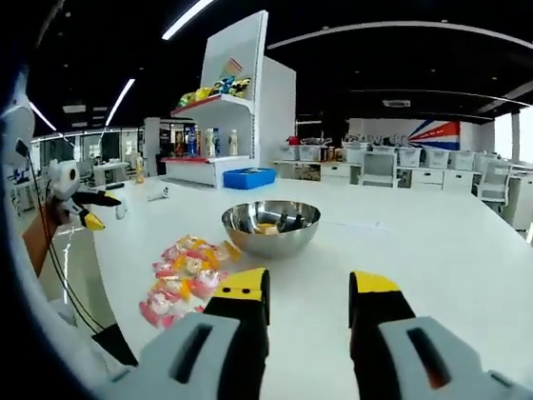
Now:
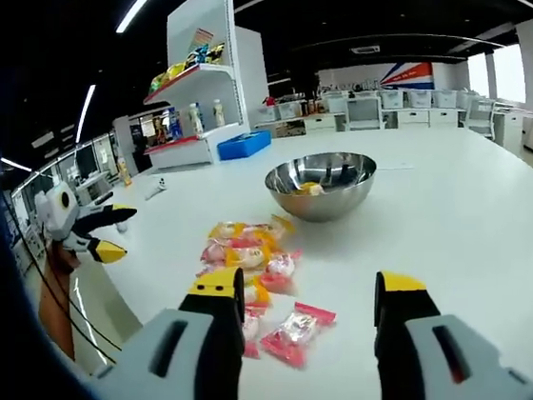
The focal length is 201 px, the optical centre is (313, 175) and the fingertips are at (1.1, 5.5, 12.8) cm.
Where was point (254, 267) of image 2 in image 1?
[192, 273]
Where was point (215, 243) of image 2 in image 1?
[175, 248]
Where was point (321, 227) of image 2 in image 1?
[267, 262]
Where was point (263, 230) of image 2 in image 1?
[211, 250]
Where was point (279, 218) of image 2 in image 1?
[229, 245]
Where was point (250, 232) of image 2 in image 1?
[203, 249]
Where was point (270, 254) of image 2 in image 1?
[207, 268]
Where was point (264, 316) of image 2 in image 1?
[176, 303]
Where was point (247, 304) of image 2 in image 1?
[169, 292]
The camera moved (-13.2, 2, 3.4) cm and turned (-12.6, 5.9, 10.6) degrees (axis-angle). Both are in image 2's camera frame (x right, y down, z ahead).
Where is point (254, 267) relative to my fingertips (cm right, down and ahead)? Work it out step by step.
In image 1: (192, 273)
Lens distortion: too large to triangulate
Estimated depth: about 25.7 cm
Right of the camera: about -8.5 cm
Down from the camera: about 13.1 cm
From the fingertips = (right, down, depth) - fingertips = (-8.5, 13.1, 25.7) - (1.1, 5.5, 12.8) = (-9.6, 7.6, 12.9) cm
Is that point where the fingertips would close? no
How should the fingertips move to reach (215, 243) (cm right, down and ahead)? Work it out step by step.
In image 1: (175, 248)
Lens distortion: too large to triangulate
Estimated depth: about 29.4 cm
Right of the camera: about -16.5 cm
Down from the camera: about 11.4 cm
From the fingertips = (right, down, depth) - fingertips = (-16.5, 11.4, 29.4) - (1.1, 5.5, 12.8) = (-17.6, 5.9, 16.6) cm
Is that point where the fingertips would close? no
